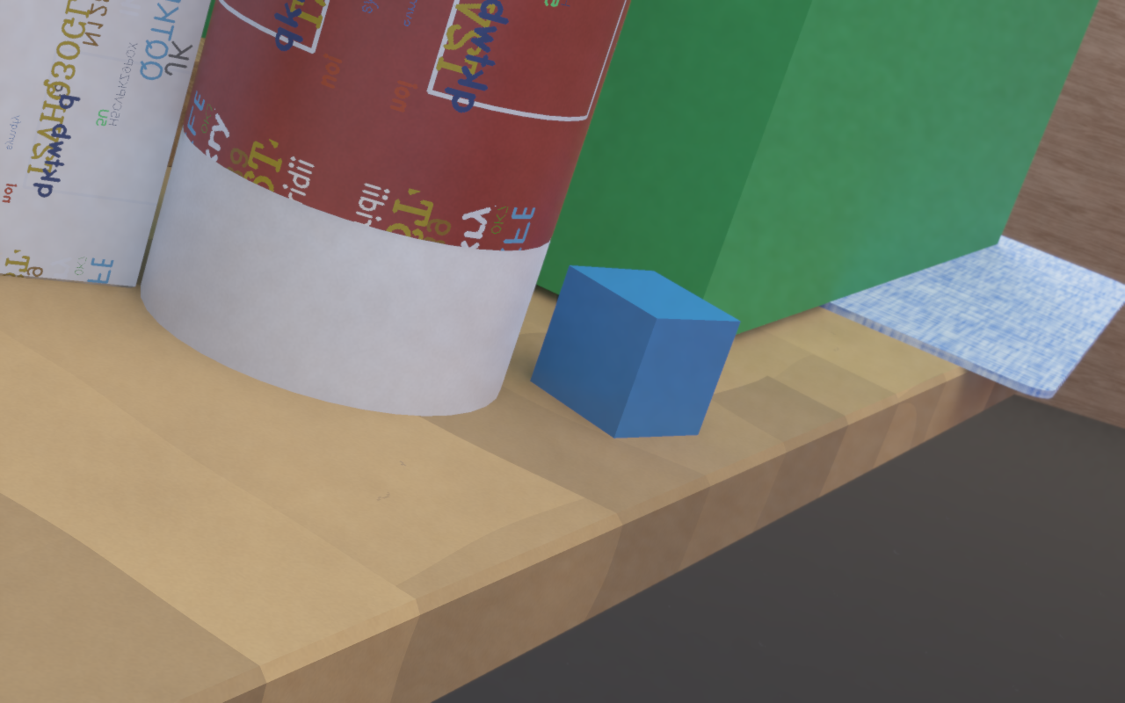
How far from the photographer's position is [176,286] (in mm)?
383

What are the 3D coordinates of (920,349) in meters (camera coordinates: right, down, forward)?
(0.123, -0.001, 0.599)

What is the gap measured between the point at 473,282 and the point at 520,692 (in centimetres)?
177.4

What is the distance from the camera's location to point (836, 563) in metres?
2.838

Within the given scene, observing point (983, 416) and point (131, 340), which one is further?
point (983, 416)

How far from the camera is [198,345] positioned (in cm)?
37.9

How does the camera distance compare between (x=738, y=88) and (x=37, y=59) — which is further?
(x=738, y=88)

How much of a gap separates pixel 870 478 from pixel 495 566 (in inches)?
120.29

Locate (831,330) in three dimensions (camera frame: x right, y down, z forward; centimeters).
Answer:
(9.0, -0.7, 58.3)

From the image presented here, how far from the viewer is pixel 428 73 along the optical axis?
1.162ft

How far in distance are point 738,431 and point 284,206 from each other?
14.2 centimetres

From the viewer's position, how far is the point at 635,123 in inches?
19.19

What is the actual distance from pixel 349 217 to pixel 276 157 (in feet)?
0.064

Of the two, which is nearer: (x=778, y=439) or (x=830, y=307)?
(x=778, y=439)

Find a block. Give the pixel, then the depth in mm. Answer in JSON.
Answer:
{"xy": [634, 352], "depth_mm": 409}

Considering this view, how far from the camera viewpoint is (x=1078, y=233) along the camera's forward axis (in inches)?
165.09

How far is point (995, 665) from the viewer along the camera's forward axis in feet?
8.702

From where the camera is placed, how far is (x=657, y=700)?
86.32 inches
